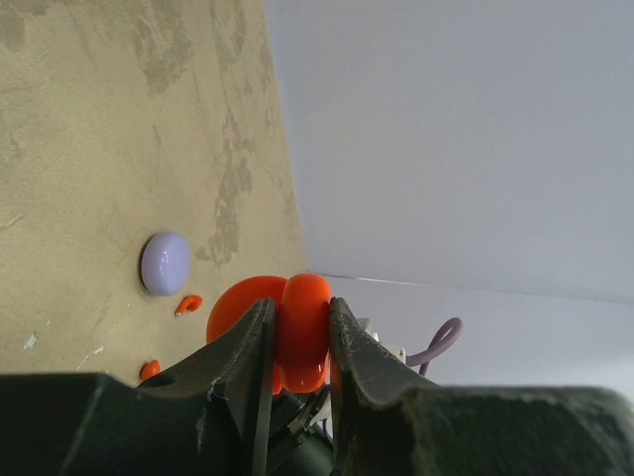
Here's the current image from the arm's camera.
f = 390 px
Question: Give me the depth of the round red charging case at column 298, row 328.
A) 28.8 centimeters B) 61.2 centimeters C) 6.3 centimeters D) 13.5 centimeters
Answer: D)

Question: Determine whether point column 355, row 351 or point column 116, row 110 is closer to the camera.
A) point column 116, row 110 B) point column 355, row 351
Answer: B)

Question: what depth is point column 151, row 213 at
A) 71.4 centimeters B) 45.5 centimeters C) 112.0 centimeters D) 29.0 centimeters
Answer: D)

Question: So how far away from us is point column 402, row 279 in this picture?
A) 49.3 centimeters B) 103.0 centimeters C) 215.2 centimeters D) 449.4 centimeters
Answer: B)

